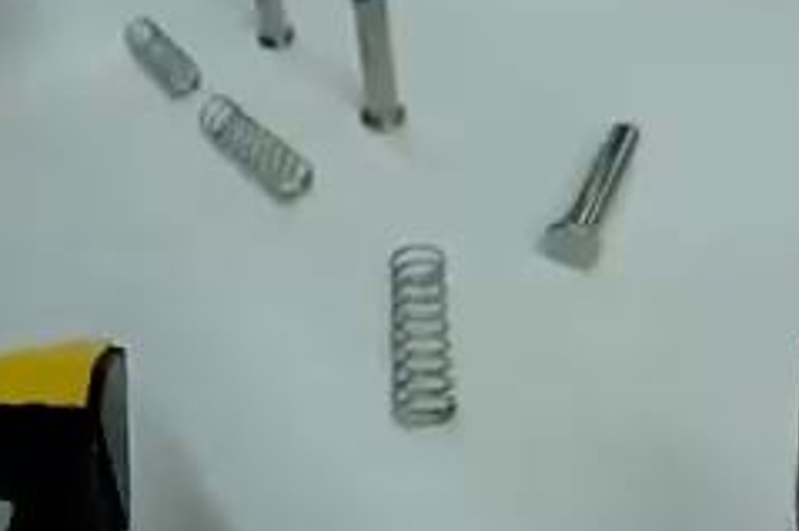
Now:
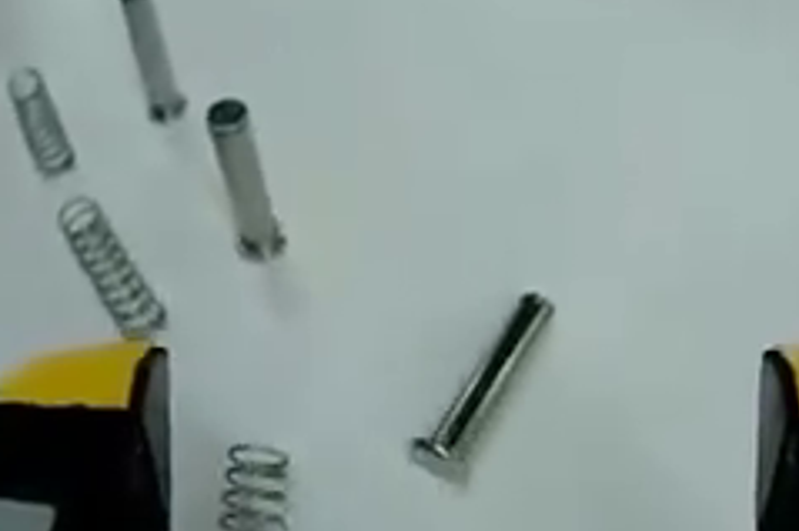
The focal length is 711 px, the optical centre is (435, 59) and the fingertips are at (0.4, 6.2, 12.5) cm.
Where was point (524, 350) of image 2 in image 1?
[623, 160]
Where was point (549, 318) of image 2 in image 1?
[636, 141]
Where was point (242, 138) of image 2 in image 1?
[379, 9]
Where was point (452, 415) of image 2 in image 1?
[581, 204]
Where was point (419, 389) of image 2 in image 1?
[542, 200]
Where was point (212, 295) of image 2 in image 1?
[348, 156]
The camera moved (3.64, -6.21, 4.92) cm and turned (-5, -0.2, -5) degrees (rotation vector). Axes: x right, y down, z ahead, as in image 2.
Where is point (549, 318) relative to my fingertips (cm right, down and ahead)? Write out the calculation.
In image 1: (636, 141)
Lens distortion: small
With the camera's turn undone = (636, 141) rotated by (5, 0.2, 5) degrees = (632, 96)
Shift in y = 96 - 318 = -222 px
Pixels from centre = 96 - 59 = 37 px
Depth = (focal length · move down - pixels from centre · move ahead) / shift = (711 · (-6.21) - 37 · 4.92) / (-222) = (-4415.31 - 182.04) / (-222) = -4597.35 / (-222) = 20.7 cm
Right of the camera ≈ 3.5 cm
Down from the camera ≈ 8.0 cm
From the fingertips = (right, down, depth) - fingertips = (3.5, 8.0, 20.7) - (0.4, 6.2, 12.5) = (3.1, 1.8, 8.2) cm
Between the fingers? no
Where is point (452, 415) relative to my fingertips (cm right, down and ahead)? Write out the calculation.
In image 1: (581, 204)
Lens distortion: too large to triangulate
Estimated depth ≈ 17.0 cm
Right of the camera ≈ 0.5 cm
Down from the camera ≈ 9.4 cm
From the fingertips = (right, down, depth) - fingertips = (0.5, 9.4, 17.0) - (0.4, 6.2, 12.5) = (0.1, 3.2, 4.5) cm
Between the fingers? no
